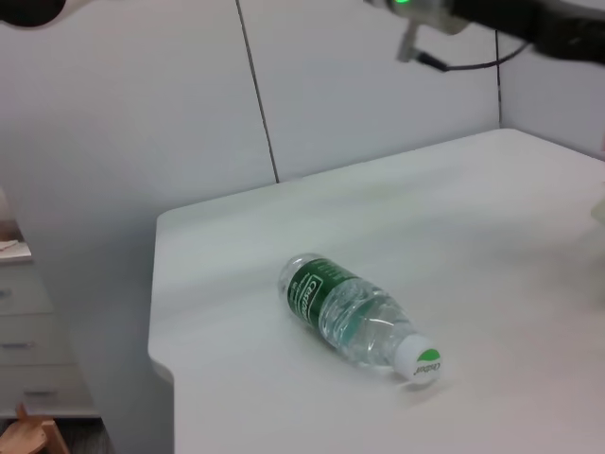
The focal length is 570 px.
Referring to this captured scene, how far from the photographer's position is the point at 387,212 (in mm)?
743

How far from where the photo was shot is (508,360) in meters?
0.44

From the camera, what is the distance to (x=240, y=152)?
35.35 inches

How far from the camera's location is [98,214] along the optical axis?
0.88m

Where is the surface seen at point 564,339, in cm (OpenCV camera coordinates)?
(20.0, 8.7, 45.2)

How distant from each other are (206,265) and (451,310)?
0.31m

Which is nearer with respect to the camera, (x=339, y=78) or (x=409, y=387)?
(x=409, y=387)

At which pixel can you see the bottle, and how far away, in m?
[356,319], 0.442 m

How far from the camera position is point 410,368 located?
401 mm

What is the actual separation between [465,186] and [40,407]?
1484 millimetres

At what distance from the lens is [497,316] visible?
0.49 meters

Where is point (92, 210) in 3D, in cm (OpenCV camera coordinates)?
(-32.9, -2.7, 87.6)

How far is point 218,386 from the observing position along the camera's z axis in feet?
1.56

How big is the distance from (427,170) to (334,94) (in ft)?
0.63

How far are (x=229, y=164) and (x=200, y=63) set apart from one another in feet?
0.51

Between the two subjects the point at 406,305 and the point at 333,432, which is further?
the point at 406,305

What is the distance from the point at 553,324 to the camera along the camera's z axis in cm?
47.1

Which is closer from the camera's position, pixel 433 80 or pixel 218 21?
pixel 218 21
